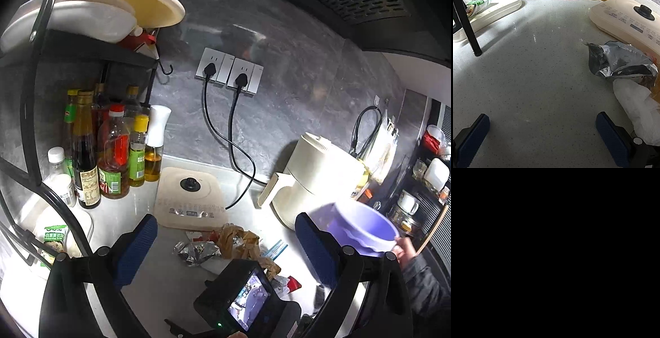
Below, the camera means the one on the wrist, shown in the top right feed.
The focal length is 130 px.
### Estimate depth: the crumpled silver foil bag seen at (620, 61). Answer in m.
In camera coordinates, the crumpled silver foil bag seen at (620, 61) has a depth of 0.118 metres.

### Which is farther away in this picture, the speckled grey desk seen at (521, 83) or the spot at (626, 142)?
Looking at the speckled grey desk seen at (521, 83) and the spot at (626, 142), the one further back is the speckled grey desk seen at (521, 83).

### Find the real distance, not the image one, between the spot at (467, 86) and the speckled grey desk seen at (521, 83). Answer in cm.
The estimated distance from the speckled grey desk seen at (521, 83) to the spot at (467, 86) is 6.5 centimetres.

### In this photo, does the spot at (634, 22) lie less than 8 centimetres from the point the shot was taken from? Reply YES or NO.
NO

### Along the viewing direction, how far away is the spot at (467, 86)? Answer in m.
From the lens, the spot at (467, 86) is about 0.128 metres away.

